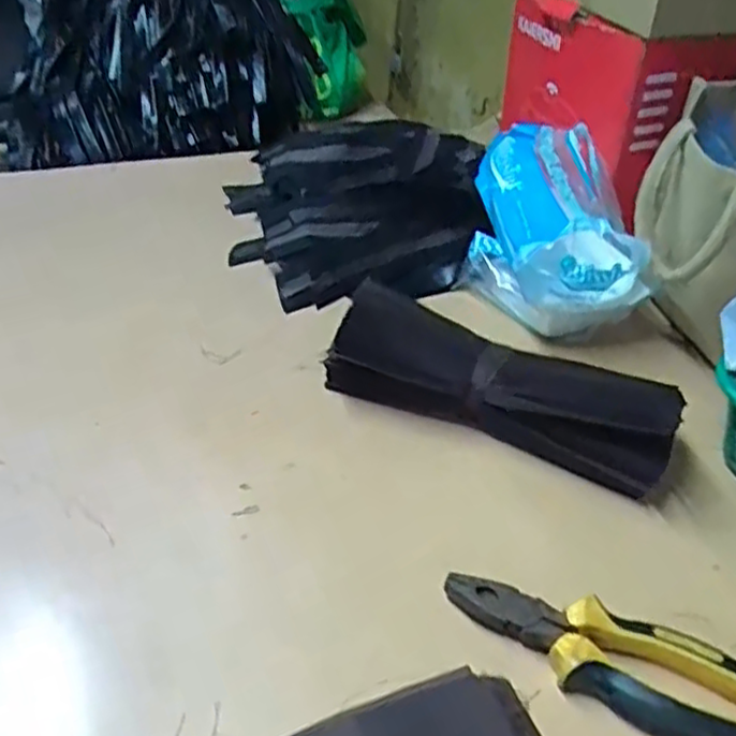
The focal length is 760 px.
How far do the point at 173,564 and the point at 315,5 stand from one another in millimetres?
980

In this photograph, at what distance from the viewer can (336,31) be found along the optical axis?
125.6 centimetres

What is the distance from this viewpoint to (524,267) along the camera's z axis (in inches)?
25.58

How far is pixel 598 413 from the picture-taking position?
55.6 cm

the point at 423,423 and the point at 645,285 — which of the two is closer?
the point at 423,423

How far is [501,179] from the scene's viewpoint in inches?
28.95

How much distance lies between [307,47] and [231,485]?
837 mm

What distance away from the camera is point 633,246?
666 mm

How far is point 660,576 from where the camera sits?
508mm

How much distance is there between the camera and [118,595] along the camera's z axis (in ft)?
1.595

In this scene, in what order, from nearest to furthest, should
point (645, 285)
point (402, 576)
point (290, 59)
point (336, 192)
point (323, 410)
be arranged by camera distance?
1. point (402, 576)
2. point (323, 410)
3. point (645, 285)
4. point (336, 192)
5. point (290, 59)

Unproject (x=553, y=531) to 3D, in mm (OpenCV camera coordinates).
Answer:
(130, 115, 532)

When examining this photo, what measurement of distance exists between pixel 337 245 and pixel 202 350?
0.200 metres

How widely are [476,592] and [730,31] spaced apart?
22.94 inches

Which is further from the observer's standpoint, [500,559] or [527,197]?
[527,197]

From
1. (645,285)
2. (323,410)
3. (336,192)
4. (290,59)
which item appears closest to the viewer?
(323,410)

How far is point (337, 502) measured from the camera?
0.535 m

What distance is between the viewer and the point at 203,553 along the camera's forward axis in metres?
0.500

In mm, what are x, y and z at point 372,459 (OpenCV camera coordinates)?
(4, 69, 572)

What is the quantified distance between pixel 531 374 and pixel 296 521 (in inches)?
8.22

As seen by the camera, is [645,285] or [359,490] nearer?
[359,490]

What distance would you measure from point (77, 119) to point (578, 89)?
0.753m

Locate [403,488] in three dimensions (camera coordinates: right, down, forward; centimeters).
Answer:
(2.6, 8.8, 55.3)
